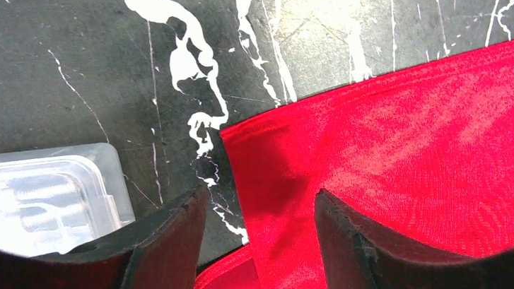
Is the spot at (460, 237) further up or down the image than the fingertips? Down
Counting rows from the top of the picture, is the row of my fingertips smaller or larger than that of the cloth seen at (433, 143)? Larger
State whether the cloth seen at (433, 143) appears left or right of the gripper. Right
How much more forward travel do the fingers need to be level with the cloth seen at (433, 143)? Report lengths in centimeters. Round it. Approx. 3 cm
